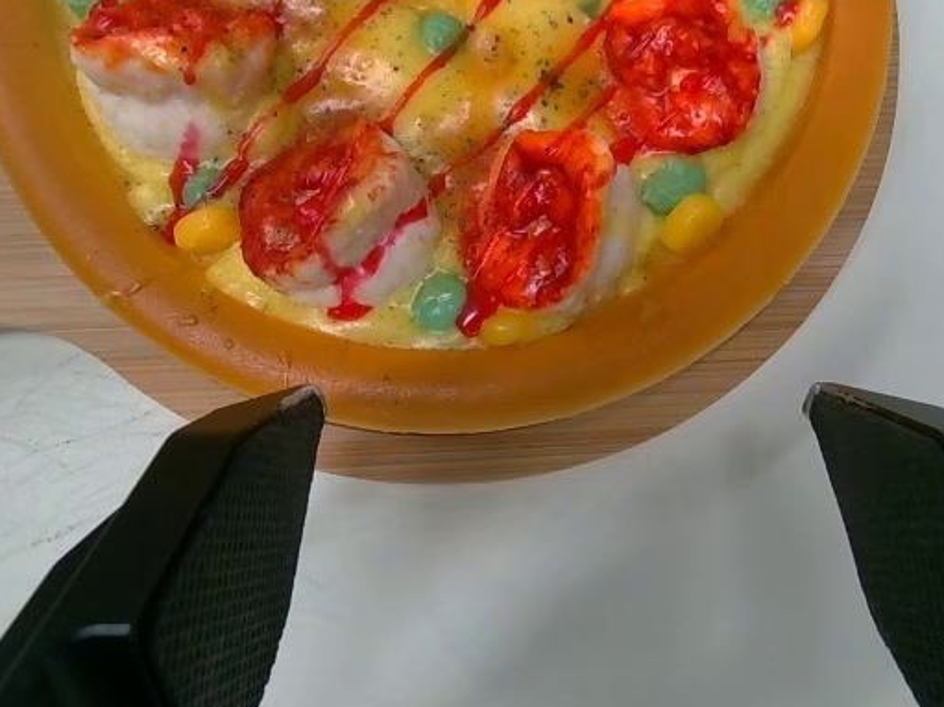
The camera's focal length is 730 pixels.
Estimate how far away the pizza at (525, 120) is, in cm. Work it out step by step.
Physical span ≈ 12.9 cm
Edges: (91, 120), (797, 120)
Span in pixels = 797 - 91 = 706 px
Depth = focal length · physical span / span in pixels = 730 · 12.9 / 706 = 13.3 cm
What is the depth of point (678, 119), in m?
0.13
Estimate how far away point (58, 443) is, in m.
0.14
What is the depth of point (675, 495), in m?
0.15
